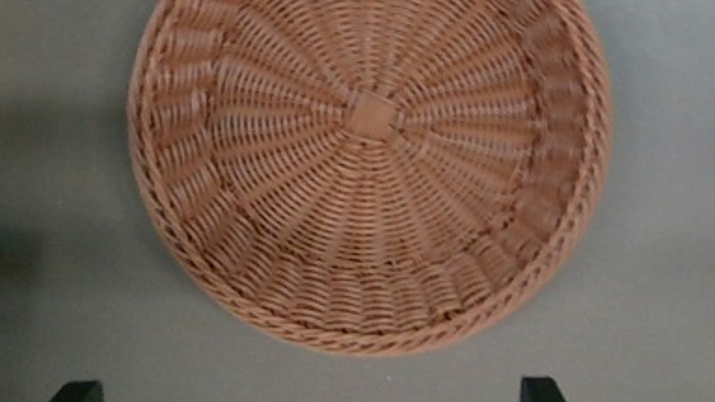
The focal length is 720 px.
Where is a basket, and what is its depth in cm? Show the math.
Position in the image: (373, 90)
Endpoints: (129, 117), (609, 117)
Apparent span = 609 - 129 = 480 px
True span: about 29.2 cm
Depth = focal length * true span / apparent span = 720 * 29.2 / 480 = 43.8 cm
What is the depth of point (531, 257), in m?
0.459
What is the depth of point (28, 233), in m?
0.488
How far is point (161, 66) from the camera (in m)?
0.437
